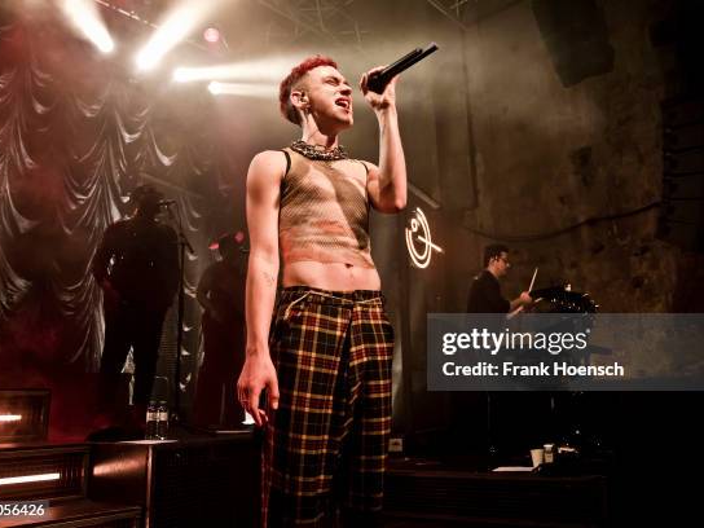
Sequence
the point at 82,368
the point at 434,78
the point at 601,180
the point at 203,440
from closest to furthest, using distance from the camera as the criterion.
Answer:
the point at 203,440, the point at 82,368, the point at 601,180, the point at 434,78

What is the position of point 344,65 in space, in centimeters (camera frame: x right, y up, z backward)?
(-12, 324, -891)

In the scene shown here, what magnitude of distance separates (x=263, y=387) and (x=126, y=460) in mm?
2266

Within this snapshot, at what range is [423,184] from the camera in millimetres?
9171

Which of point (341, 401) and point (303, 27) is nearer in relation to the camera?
point (341, 401)

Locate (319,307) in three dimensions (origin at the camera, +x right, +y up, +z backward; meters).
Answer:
(-0.10, -0.13, -1.66)

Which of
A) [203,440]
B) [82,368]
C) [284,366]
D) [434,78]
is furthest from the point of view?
[434,78]

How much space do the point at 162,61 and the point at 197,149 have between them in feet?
4.56

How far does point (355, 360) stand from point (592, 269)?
7422 millimetres

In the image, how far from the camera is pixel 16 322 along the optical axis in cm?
635

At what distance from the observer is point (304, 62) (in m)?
2.04

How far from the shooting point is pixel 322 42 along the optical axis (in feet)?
28.6

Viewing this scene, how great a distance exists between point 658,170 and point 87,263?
7875mm

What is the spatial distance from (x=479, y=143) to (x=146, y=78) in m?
5.60

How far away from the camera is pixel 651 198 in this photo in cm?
768

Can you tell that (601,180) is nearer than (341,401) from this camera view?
No

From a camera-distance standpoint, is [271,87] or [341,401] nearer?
[341,401]

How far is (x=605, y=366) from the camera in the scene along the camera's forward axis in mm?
7744

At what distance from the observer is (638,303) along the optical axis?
300 inches

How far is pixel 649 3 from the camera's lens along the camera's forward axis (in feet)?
26.1

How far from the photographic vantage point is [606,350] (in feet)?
20.2

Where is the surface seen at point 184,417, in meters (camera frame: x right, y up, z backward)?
(-2.02, -1.85, -6.58)

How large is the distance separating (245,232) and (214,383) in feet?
9.27
